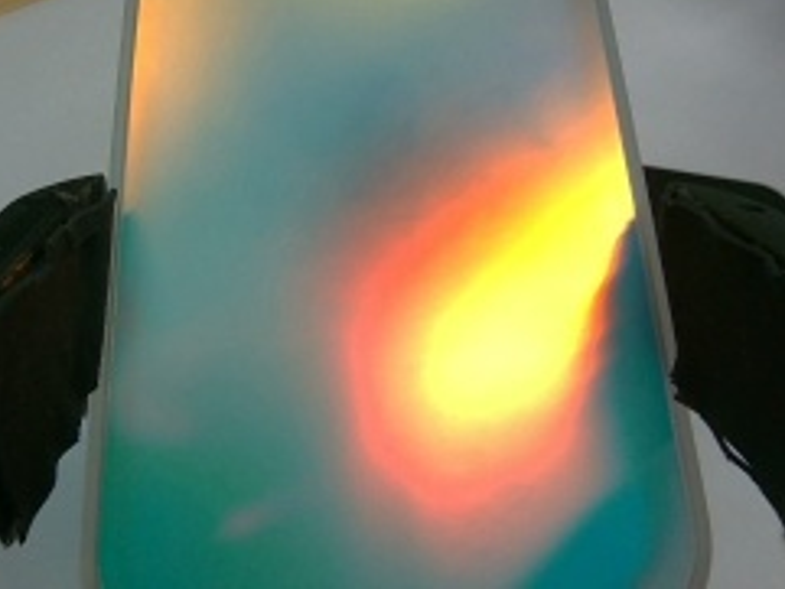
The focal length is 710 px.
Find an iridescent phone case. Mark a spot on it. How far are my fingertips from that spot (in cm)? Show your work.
Where the fingertips would meet: at (376, 246), depth ≈ 11.4 cm
Iridescent phone case: at (395, 421), depth ≈ 8.2 cm
Forward = object depth - fingertip depth = 8.2 - 11.4 = -3.2 cm
Right of the fingertips ≈ 0.0 cm
Down from the fingertips ≈ 1.8 cm
Total distance = √(forward² + right² + down²) = √((-3.2)² + 0.0² + 1.8²) = 3.7 cm
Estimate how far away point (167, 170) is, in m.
0.088
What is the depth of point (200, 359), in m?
0.081
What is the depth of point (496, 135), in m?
0.091
